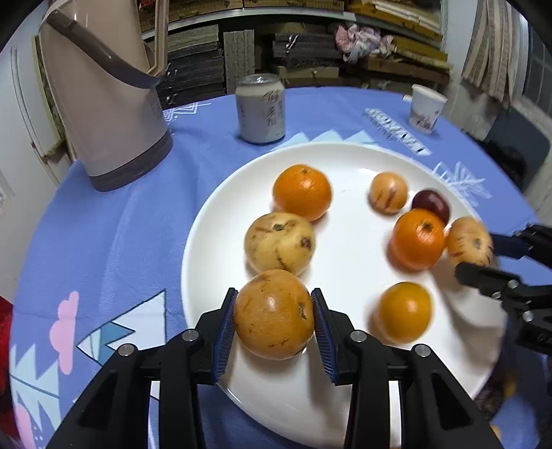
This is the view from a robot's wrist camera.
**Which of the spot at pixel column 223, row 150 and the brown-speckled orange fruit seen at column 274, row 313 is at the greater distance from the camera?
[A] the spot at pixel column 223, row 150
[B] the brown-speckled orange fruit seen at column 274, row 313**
A

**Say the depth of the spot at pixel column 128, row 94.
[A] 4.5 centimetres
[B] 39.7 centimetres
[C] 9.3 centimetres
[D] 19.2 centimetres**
D

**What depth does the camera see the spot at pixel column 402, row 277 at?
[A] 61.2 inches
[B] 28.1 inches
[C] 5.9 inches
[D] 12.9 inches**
C

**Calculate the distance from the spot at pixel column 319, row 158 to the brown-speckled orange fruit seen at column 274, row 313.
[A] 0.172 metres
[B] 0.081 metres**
A

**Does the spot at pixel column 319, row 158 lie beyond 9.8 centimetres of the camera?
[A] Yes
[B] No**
A

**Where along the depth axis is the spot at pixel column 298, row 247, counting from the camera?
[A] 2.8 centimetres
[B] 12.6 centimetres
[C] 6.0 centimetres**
B

